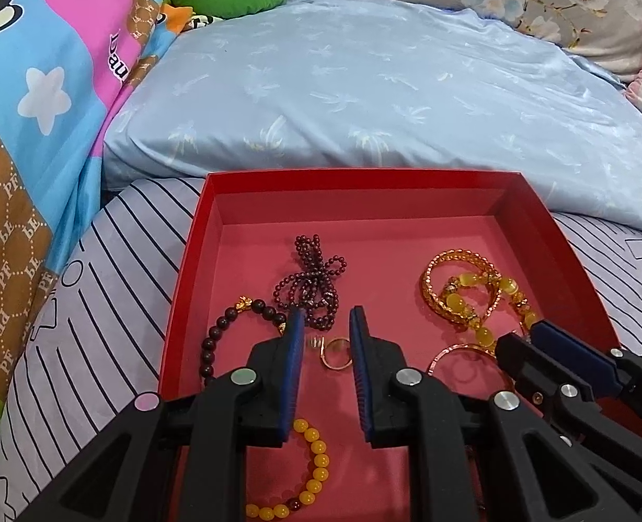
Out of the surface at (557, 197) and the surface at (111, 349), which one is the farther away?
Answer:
the surface at (557, 197)
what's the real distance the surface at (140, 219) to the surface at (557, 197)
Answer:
approximately 14.9 inches
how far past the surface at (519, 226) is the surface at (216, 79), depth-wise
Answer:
approximately 3.8 inches
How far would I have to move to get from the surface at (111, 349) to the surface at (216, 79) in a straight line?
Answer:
approximately 12.0 inches
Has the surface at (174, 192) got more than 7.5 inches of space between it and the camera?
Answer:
yes
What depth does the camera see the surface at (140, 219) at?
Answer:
approximately 9.4 inches
